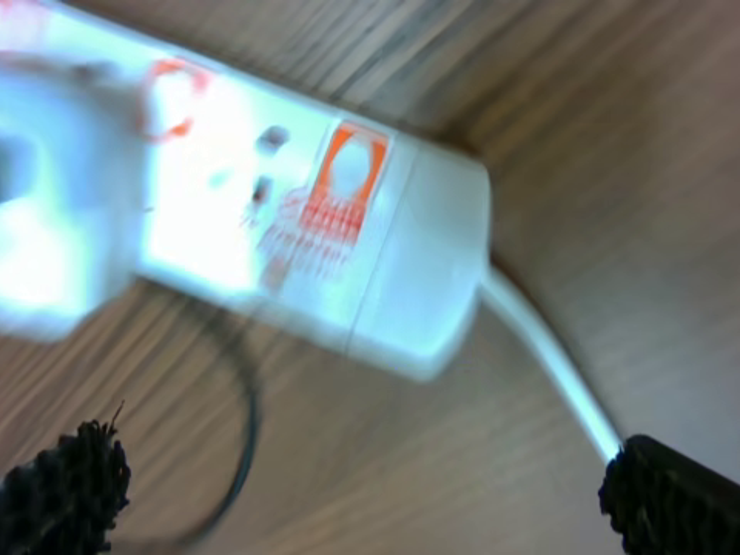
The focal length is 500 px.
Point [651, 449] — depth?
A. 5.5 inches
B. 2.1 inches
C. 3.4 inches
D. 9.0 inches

C

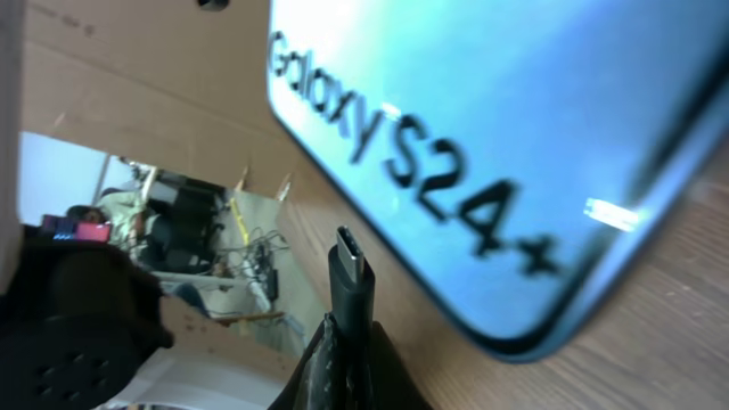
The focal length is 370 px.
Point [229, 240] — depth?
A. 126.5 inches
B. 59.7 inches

A

